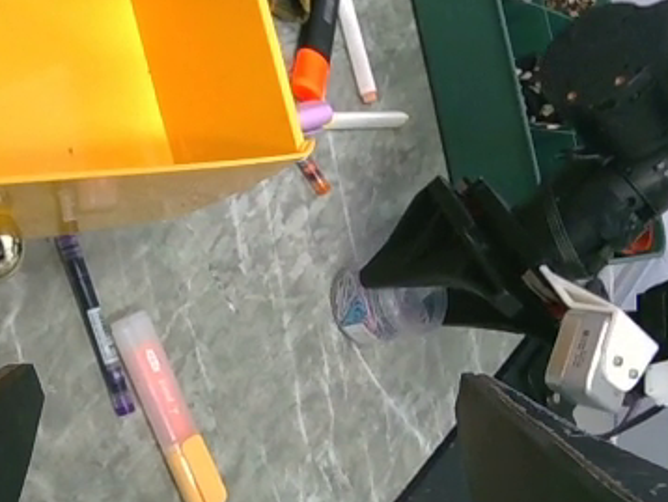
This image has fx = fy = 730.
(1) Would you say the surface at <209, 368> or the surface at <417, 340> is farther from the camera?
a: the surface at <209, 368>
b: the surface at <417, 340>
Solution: b
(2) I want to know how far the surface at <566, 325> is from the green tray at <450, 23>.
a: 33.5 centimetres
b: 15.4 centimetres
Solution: a
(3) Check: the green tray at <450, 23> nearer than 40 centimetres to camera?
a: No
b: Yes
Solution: a
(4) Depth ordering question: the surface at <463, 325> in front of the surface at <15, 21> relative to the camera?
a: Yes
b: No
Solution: b
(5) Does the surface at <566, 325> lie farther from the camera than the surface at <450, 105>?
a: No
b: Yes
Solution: a
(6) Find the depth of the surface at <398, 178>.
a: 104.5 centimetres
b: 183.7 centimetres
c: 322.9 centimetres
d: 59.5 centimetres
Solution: d
